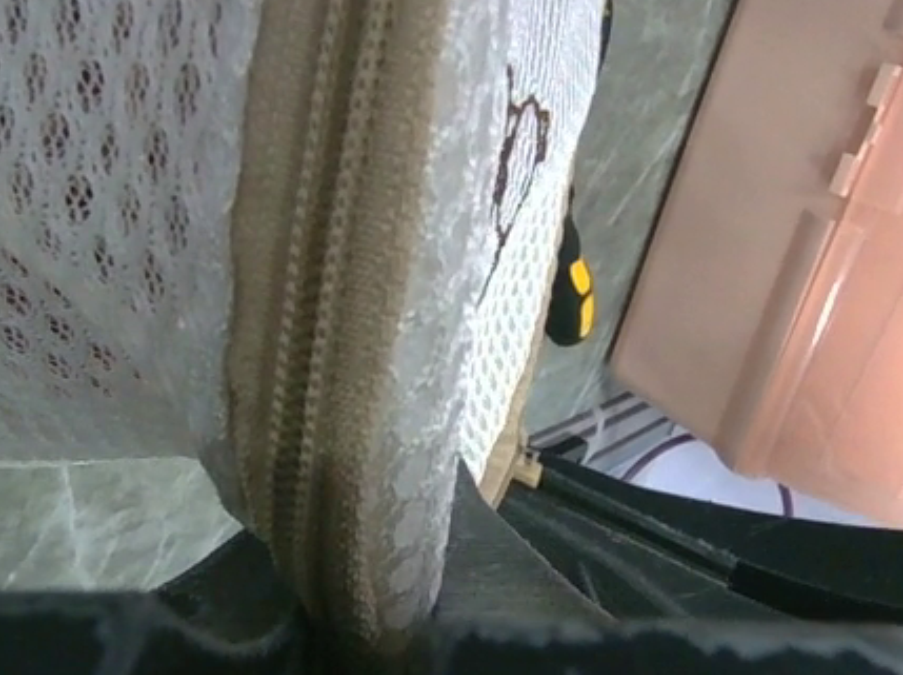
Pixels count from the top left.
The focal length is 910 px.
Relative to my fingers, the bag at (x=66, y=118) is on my left.
